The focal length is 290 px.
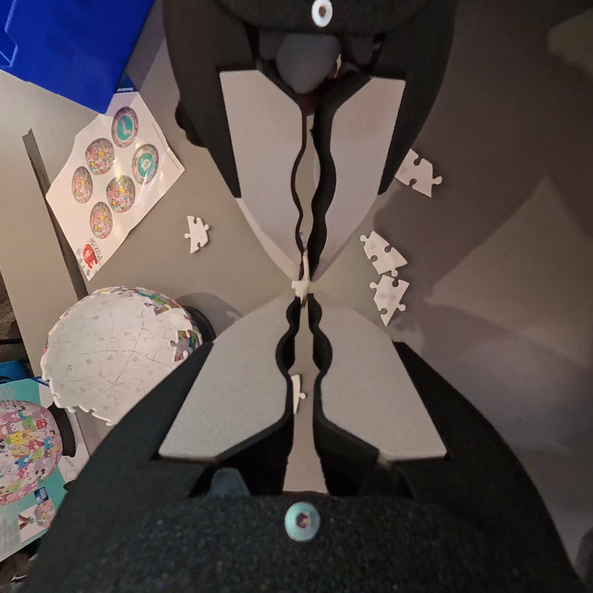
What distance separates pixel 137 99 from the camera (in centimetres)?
36.8

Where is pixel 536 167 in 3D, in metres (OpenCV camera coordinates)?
(0.173, -0.091, 0.210)

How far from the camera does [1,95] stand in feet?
1.579

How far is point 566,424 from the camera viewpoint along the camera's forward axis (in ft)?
0.654

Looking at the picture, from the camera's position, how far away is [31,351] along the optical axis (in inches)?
18.49

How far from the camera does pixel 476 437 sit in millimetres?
62

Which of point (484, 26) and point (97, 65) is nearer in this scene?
point (484, 26)

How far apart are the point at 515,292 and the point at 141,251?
389mm

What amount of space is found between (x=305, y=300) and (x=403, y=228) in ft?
0.489

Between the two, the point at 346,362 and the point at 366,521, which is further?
the point at 346,362

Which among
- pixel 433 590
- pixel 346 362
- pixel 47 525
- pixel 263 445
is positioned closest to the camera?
pixel 433 590

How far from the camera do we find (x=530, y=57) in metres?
0.213

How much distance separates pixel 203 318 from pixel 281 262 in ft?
0.674

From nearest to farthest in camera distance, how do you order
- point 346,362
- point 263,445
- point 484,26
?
point 263,445 < point 346,362 < point 484,26

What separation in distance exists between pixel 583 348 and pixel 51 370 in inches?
16.69

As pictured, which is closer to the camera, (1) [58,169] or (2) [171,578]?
(2) [171,578]

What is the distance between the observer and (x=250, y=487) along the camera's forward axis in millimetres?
287

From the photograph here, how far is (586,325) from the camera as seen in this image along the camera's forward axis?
19.6 centimetres

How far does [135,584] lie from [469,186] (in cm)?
27.4

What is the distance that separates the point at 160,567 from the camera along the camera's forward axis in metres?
0.042

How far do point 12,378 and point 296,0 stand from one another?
7.064ft

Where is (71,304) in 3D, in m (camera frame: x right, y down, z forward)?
(-0.315, 0.014, 0.428)

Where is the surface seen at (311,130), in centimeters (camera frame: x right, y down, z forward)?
(0.7, -7.1, 13.2)
